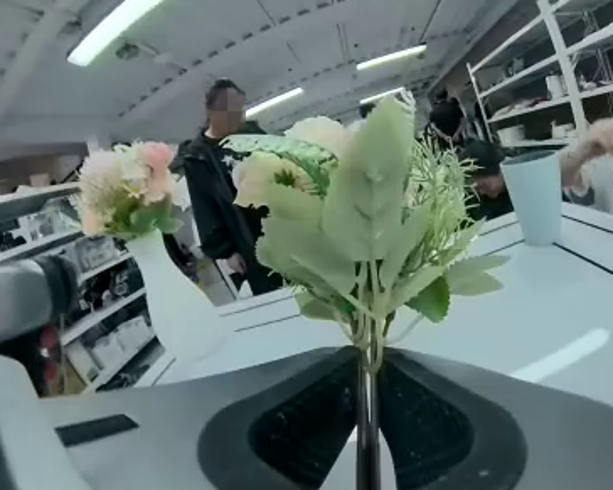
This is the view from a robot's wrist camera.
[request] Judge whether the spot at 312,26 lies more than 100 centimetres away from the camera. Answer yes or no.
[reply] yes
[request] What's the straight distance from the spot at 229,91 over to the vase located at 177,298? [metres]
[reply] 1.116 metres
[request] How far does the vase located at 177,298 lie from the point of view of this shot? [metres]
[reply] 0.374 metres
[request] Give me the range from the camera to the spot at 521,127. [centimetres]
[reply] 234.1 centimetres
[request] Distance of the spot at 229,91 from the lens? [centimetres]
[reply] 112.3 centimetres
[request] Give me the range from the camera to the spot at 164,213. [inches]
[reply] 13.3 inches
